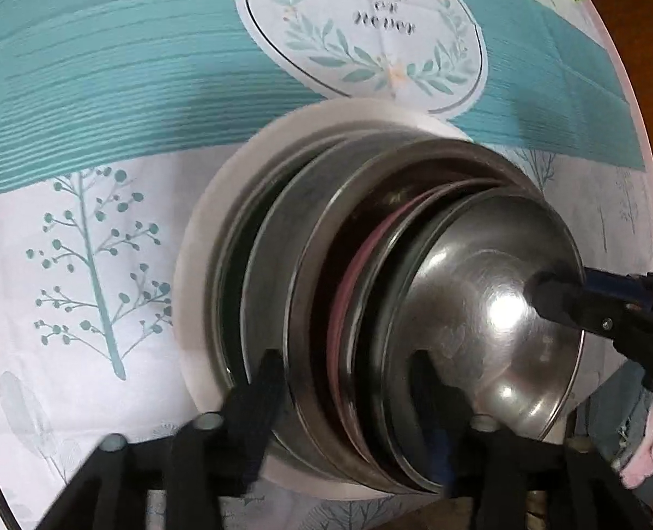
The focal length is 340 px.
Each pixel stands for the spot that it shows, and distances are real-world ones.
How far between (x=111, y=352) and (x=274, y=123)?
0.134 meters

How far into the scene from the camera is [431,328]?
0.107 m

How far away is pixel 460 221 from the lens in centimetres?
9.8

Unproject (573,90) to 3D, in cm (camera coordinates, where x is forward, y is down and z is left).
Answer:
(26.4, -20.2, -27.5)

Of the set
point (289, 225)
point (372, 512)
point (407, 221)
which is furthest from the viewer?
point (372, 512)

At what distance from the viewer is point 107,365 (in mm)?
134

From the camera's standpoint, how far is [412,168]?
0.112 m

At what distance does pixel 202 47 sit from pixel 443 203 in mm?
158

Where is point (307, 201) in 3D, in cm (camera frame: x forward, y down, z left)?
(11.2, -2.1, 0.7)

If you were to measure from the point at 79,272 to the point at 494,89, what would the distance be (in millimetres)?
304

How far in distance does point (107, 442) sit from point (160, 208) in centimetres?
11.0

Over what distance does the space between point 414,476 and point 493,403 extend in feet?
0.158

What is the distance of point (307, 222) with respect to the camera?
106 mm

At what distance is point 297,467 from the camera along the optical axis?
144mm

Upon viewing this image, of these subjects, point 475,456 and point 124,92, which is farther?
point 124,92

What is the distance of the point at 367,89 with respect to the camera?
0.180 metres

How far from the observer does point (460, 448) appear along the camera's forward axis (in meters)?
0.064

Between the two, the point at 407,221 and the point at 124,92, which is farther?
the point at 124,92

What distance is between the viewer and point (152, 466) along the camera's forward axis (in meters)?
0.064

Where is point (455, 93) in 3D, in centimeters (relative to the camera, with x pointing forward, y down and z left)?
(20.3, -12.3, -9.0)

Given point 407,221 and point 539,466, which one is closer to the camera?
point 539,466

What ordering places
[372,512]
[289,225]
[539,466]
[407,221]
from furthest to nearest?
[372,512] > [289,225] > [407,221] > [539,466]

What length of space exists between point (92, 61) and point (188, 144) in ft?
0.287
